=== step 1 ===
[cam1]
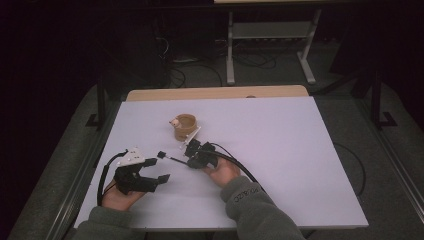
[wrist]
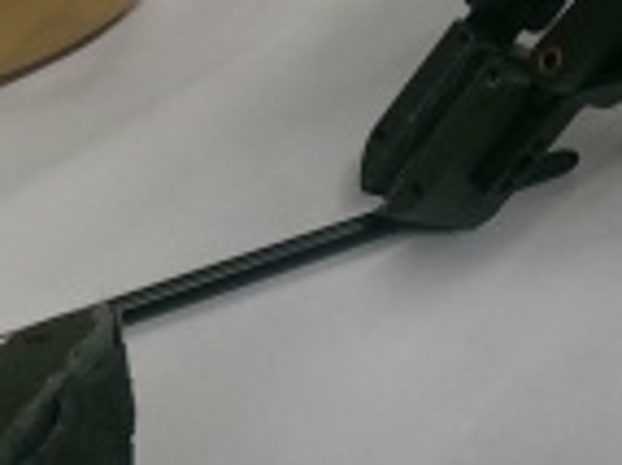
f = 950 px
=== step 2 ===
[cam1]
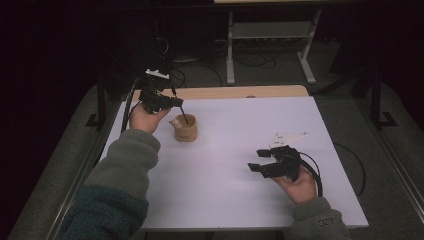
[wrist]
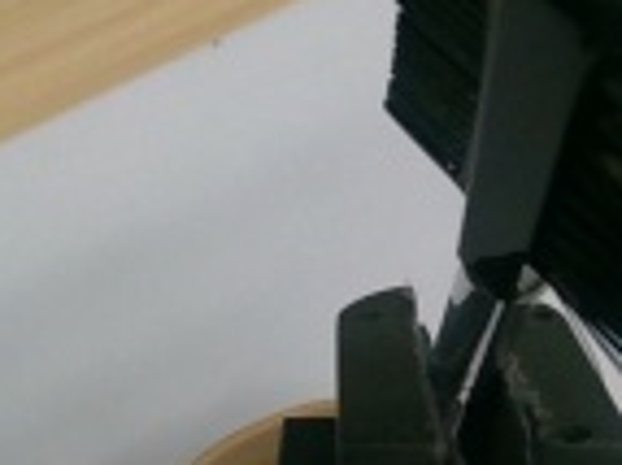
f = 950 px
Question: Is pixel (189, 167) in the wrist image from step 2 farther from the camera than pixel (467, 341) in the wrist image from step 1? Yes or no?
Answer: Yes.

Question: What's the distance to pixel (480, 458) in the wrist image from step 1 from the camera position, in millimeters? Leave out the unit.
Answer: 178

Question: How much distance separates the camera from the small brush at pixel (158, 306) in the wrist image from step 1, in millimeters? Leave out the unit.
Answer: 196

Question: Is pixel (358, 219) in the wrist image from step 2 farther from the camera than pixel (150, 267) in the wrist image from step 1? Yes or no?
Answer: Yes.

